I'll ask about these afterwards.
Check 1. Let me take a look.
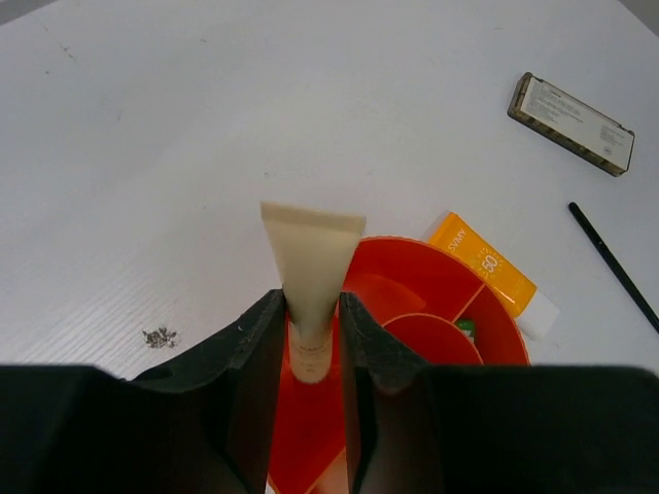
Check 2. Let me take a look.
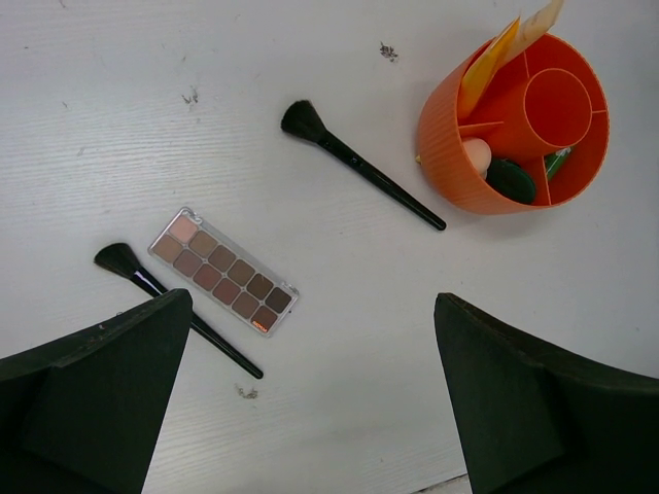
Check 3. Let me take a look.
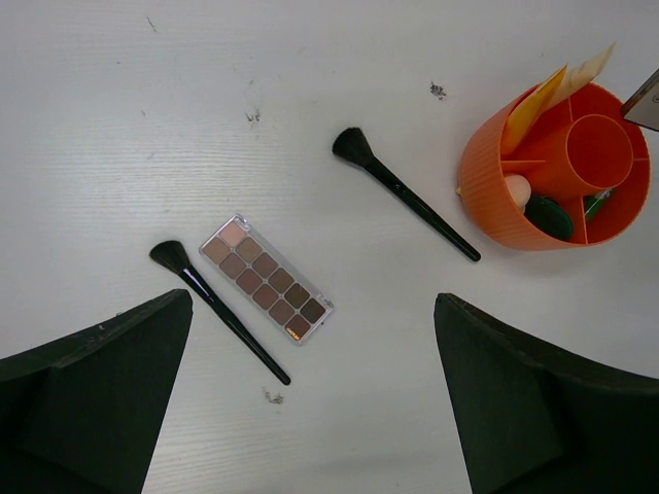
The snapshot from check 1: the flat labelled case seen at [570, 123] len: 0.131 m.
